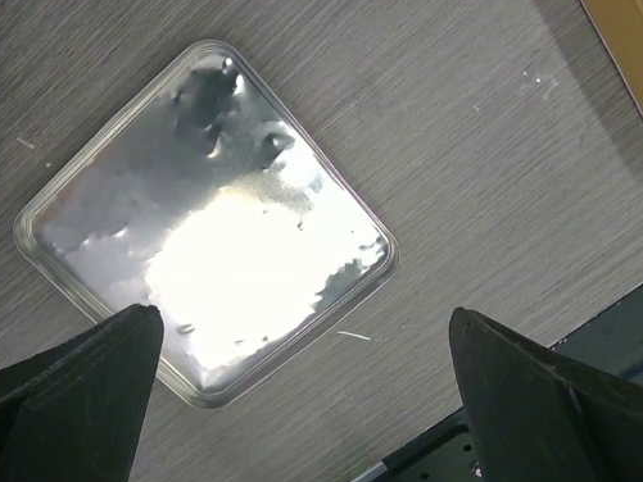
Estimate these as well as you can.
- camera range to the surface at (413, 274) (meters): 0.341
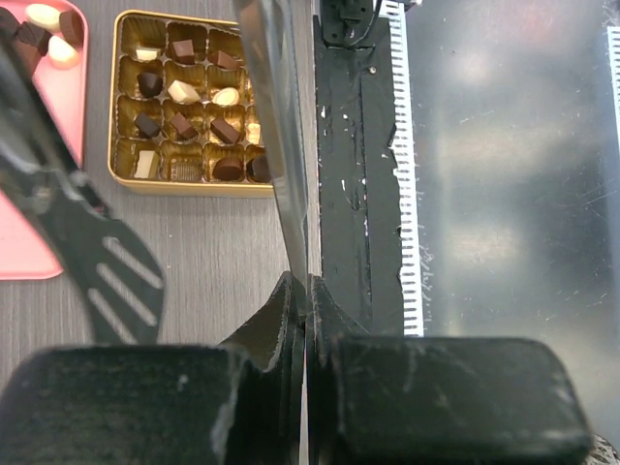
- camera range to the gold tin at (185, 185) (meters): 0.383
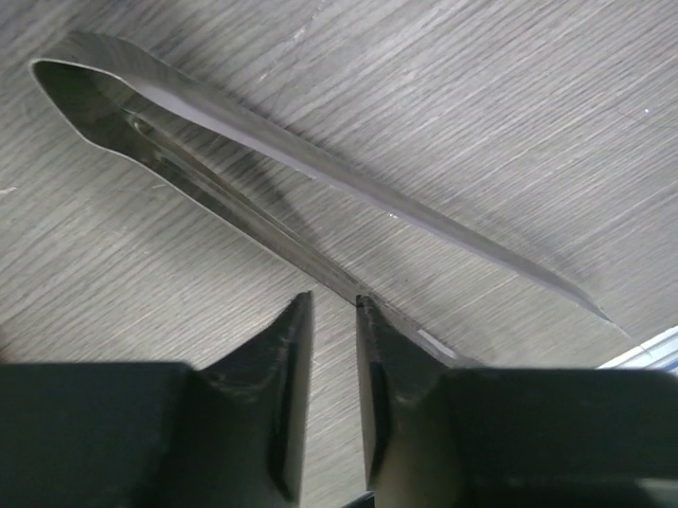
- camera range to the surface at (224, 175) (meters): 0.136
